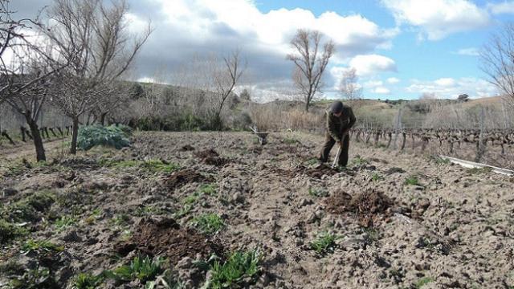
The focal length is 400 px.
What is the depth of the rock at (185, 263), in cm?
369.3
